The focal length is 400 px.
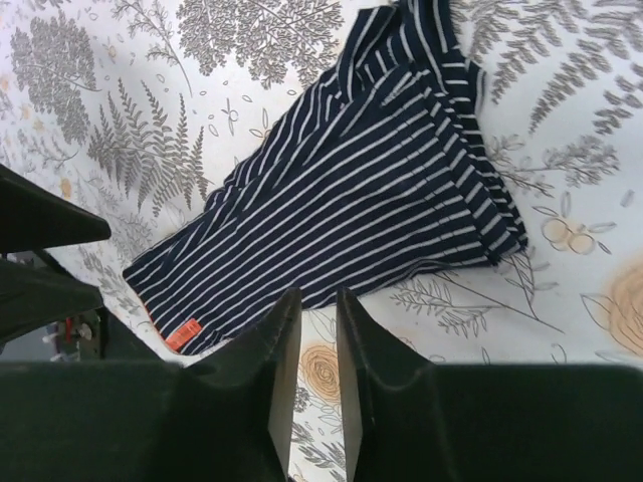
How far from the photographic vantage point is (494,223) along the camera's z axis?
153 mm

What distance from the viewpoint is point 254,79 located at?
22.1 centimetres

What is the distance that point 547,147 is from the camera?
5.89 inches

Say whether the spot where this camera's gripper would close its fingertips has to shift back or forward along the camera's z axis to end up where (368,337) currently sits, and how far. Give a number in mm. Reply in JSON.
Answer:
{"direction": "back", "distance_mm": 55}

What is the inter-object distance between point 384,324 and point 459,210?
82mm

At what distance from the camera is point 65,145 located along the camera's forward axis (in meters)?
0.364

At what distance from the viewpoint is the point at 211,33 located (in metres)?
0.230

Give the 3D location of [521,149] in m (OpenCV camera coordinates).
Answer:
(0.079, -0.038, 0.155)

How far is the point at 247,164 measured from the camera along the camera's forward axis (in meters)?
0.216

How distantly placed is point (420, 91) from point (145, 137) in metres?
0.221

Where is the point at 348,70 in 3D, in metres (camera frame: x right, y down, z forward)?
(0.011, -0.072, 0.163)

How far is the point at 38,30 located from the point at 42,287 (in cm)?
27.8

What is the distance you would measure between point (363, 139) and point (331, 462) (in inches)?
8.45

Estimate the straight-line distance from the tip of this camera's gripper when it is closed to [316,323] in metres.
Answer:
0.095

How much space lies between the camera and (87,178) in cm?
35.6

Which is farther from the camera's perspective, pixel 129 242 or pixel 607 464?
pixel 129 242

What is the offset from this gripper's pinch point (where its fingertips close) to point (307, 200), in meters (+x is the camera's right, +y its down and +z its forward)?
(-0.005, -0.041, 0.044)

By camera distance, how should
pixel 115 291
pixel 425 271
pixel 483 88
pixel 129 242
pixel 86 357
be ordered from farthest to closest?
1. pixel 86 357
2. pixel 115 291
3. pixel 129 242
4. pixel 425 271
5. pixel 483 88

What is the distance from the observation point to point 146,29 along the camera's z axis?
262 mm

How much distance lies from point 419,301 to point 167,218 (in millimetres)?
202

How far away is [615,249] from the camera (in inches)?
5.72

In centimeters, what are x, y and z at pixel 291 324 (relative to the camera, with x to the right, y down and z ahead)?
(-0.9, 2.4, 11.8)

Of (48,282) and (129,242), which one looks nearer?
(48,282)

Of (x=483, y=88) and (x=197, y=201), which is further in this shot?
(x=197, y=201)

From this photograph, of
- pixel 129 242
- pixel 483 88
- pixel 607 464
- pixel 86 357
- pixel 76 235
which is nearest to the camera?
pixel 607 464

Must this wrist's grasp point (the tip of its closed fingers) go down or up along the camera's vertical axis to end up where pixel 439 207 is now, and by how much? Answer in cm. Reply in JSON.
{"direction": "up", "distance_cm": 3.5}

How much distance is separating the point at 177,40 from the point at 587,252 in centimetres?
25.4
